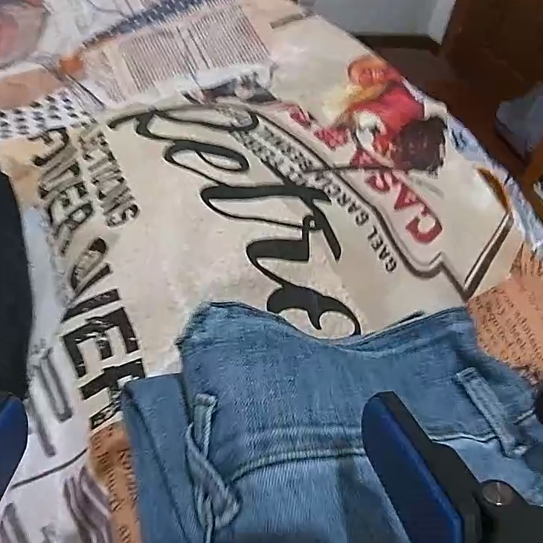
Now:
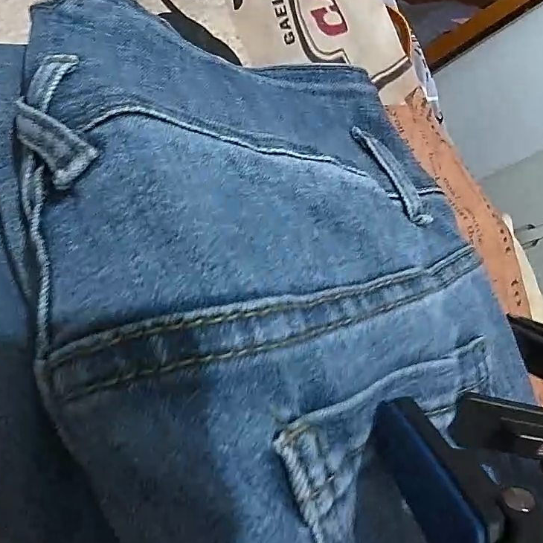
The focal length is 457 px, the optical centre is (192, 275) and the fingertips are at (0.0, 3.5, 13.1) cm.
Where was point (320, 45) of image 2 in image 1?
[420, 257]
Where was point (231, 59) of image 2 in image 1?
[342, 314]
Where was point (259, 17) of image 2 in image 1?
[359, 258]
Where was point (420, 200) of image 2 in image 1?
[517, 430]
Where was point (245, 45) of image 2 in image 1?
[352, 291]
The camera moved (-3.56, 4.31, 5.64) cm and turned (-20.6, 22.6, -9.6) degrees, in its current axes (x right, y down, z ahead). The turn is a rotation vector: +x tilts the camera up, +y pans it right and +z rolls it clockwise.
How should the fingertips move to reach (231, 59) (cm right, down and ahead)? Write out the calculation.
Match in image 1: (342, 314)
Lens distortion: too large to triangulate
Depth ≈ 22.8 cm
Right of the camera ≈ 2.1 cm
Down from the camera ≈ -11.7 cm
From the fingertips = (right, down, depth) − fingertips = (2.1, -11.7, 22.8) − (0.0, 3.5, 13.1) = (2.1, -15.2, 9.7) cm
Is that point where the fingertips would close? no
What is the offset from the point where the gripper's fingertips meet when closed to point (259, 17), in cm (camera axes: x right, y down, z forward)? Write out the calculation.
Match in image 1: (359, 258)
Lens distortion: too large to triangulate
Depth ≈ 23.7 cm
Right of the camera ≈ 4.0 cm
Down from the camera ≈ -15.2 cm
From the fingertips = (right, down, depth) − fingertips = (4.0, -15.2, 23.7) − (0.0, 3.5, 13.1) = (4.0, -18.7, 10.6) cm
Is that point where the fingertips would close? no
